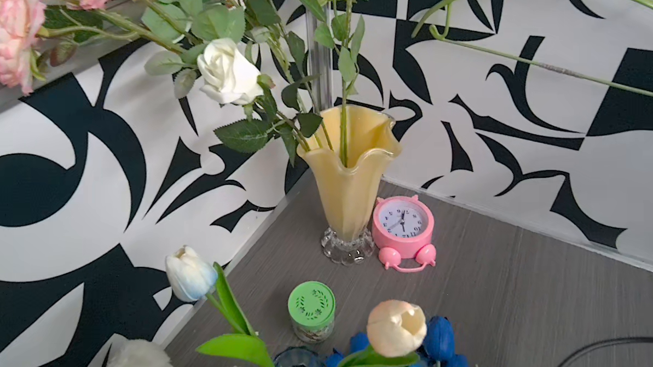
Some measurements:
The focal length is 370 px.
Operator: Can you confirm whether the cream tulip located at 397,329 is wider than 8 centimeters?
A) Yes B) No
Robot: B
Operator: Relative to the cream tulip located at 397,329, is the blue tulip located at 437,343 closer to or farther from the camera?
A) closer B) farther
Robot: B
Operator: For the blue tulip located at 437,343 to end up horizontally centred in the image, which way sideways does it need to move?
A) right B) left
Robot: B
